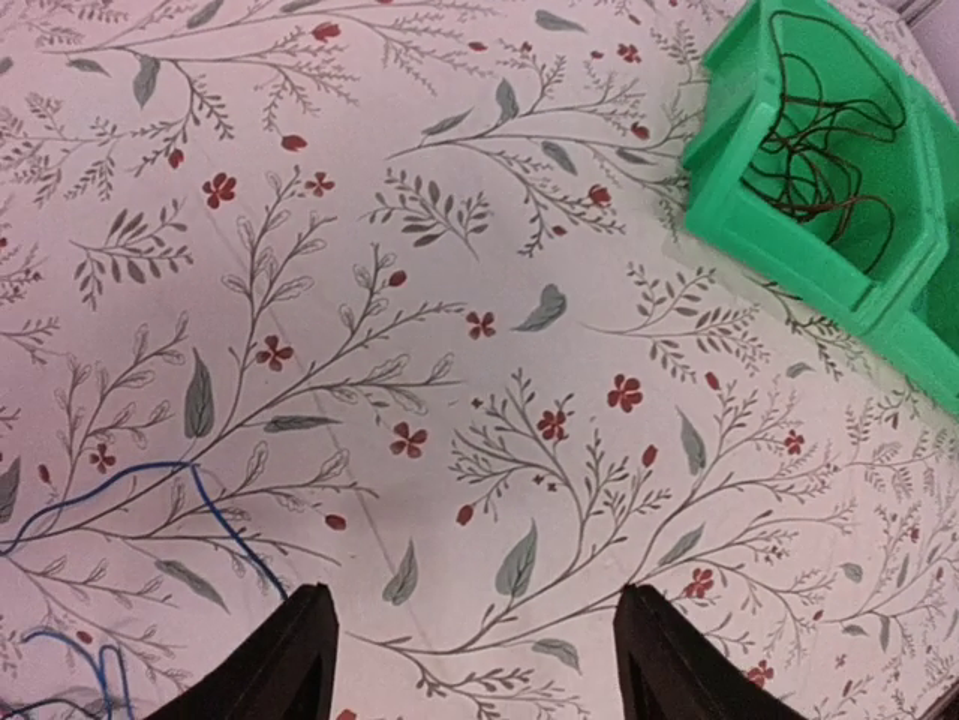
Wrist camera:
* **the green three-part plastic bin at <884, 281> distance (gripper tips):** 24.2 centimeters
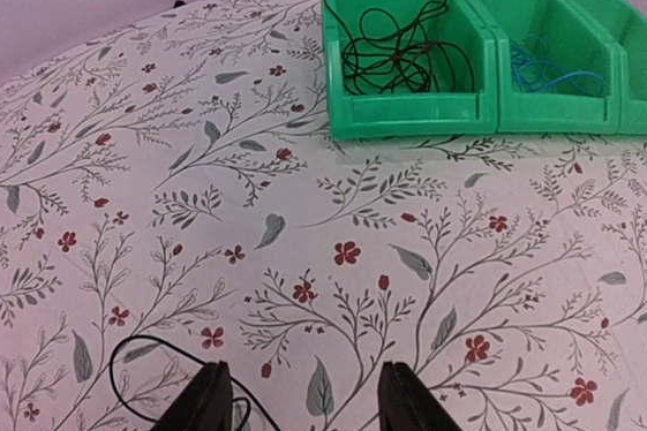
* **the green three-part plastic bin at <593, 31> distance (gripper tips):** 34.7 centimeters
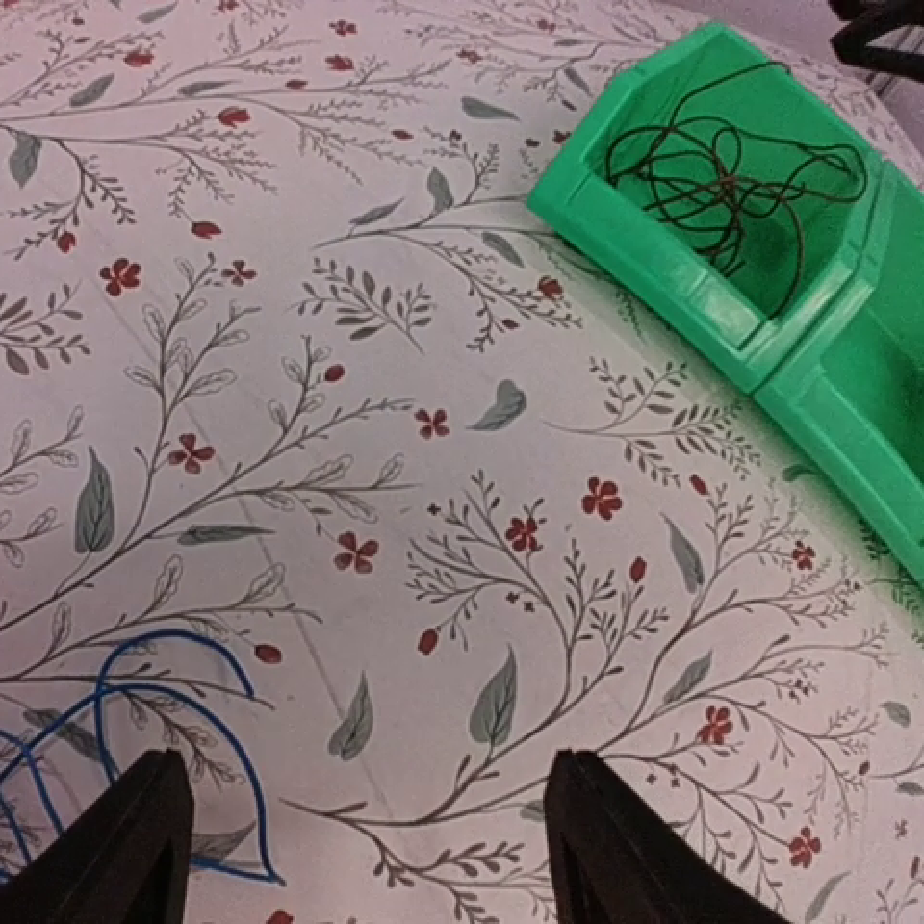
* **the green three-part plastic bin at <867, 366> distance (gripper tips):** 35.3 centimeters
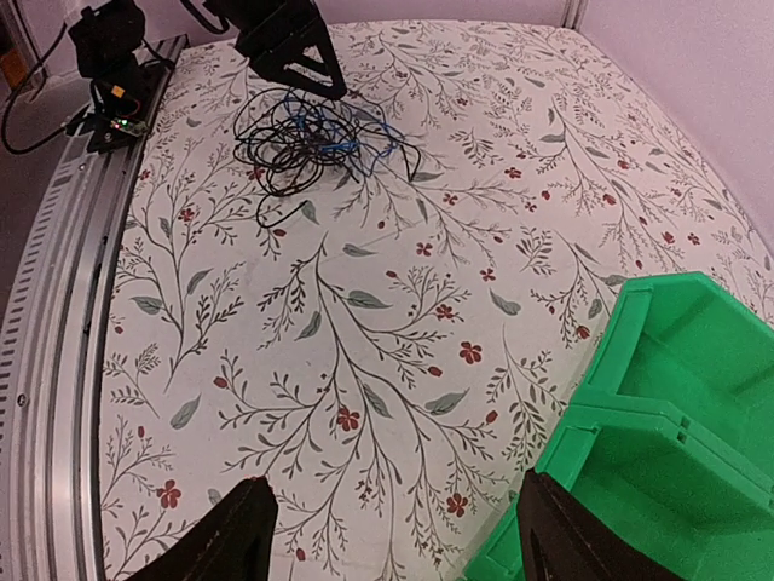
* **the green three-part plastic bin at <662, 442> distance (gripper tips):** 17.1 centimeters
